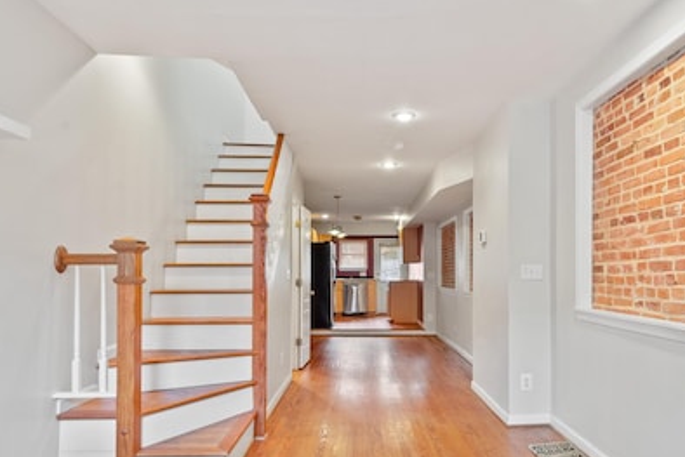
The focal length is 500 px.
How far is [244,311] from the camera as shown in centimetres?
371

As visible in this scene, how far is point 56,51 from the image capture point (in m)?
2.50

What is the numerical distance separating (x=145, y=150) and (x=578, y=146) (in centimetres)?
296

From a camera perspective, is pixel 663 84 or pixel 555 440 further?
pixel 555 440

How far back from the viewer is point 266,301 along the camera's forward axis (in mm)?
3348

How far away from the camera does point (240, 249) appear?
432 centimetres

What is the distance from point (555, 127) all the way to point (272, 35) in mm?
1975

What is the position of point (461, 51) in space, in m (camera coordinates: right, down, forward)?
(0.65, -0.93, 2.73)

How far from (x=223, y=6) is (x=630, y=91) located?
2.05 meters

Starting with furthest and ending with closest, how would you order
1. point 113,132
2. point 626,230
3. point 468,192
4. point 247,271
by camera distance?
point 468,192, point 247,271, point 113,132, point 626,230

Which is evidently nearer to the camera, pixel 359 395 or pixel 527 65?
pixel 527 65

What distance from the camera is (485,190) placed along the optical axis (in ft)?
13.5

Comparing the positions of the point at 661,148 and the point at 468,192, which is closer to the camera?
the point at 661,148

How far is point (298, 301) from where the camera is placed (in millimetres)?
5576

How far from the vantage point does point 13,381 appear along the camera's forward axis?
7.04 ft

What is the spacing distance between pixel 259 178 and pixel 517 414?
3432 mm

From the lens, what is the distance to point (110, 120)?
3.21 meters

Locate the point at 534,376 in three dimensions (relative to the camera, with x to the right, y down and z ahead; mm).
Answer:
(1351, 1038, 3319)

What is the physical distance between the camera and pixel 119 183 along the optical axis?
3290mm

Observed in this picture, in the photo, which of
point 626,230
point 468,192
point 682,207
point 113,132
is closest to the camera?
point 682,207

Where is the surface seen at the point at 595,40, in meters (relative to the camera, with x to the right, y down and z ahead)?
(1.30, -0.95, 2.58)

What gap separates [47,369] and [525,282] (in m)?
2.85

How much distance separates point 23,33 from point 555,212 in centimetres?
304
